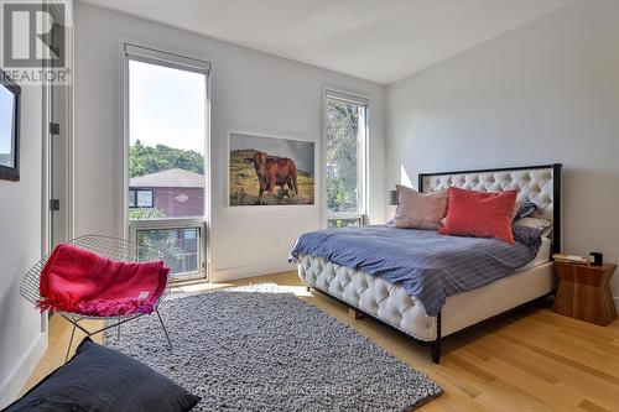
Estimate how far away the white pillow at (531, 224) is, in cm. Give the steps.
Edges: (517, 219), (550, 232)
True size ≈ 33.5 cm
Size in the image = sqrt((550 - 517)^2 + (232 - 219)^2) = 35 px
Focal length ≈ 310 px
Distance from the camera = focal length * true size / size in the image = 310 * 33.5 / 35 = 296.7 cm
